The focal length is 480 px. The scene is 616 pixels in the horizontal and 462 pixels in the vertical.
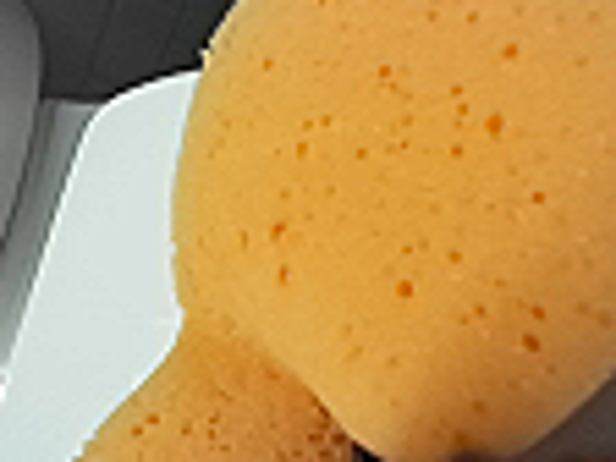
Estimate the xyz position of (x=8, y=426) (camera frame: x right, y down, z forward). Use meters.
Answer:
(-0.186, 0.122, 0.301)

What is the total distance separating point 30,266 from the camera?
0.385 metres

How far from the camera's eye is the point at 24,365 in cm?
29.9

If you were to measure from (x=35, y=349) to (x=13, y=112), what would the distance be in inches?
7.42

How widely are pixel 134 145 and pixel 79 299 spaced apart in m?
0.094

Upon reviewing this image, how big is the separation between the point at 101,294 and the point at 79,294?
0.019m

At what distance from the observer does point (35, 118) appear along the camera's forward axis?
1.294 feet

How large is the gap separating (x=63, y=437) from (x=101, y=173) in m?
0.151

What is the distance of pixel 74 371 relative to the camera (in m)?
0.273

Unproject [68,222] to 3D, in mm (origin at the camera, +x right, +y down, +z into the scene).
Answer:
(-144, -5, 292)

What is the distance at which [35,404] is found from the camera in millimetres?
288

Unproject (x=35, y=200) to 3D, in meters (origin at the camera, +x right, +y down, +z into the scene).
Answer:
(-0.218, -0.024, 0.389)

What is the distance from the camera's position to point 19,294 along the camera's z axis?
1.282 feet

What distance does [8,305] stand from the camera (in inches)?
15.71

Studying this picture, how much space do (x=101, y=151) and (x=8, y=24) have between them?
7.10 inches

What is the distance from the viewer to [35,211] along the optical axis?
0.388m

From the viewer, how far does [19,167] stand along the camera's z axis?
38.2 centimetres
